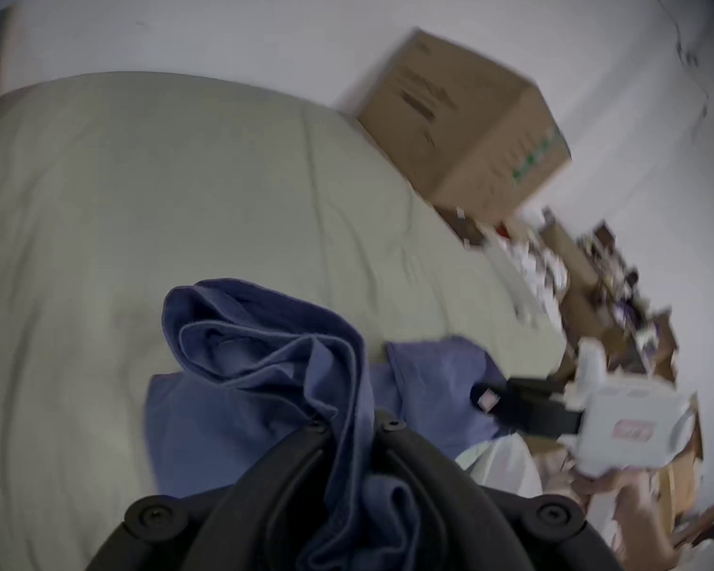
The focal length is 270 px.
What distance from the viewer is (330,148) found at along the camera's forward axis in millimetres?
652

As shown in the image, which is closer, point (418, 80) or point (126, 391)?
point (126, 391)

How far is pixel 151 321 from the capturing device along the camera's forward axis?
0.207 m

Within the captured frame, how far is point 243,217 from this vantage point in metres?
0.348

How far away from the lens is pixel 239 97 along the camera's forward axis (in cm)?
61.9

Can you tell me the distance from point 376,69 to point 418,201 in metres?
0.660

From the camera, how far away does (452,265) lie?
0.583m

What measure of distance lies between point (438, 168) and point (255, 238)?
59.0 centimetres

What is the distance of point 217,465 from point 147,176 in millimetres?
391

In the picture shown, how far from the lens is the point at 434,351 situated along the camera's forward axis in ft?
1.122

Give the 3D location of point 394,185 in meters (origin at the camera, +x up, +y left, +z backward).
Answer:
(0.275, -0.103, -0.703)

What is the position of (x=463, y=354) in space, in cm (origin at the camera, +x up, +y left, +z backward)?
(-9.7, -15.2, -35.2)

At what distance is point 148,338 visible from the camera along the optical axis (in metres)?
0.196

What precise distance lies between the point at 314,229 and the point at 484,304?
0.402 m

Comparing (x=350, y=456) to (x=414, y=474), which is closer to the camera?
(x=414, y=474)

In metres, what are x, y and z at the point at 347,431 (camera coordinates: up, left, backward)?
(-0.052, 0.003, -0.086)

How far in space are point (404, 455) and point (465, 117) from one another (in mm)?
812

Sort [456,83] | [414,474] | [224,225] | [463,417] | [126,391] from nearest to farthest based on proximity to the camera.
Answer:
[414,474], [126,391], [463,417], [224,225], [456,83]

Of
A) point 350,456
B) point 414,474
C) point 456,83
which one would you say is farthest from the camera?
point 456,83

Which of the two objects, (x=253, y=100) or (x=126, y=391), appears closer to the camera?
(x=126, y=391)

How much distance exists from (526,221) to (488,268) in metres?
0.970

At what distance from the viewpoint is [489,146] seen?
0.636m

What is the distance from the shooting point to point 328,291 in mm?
345
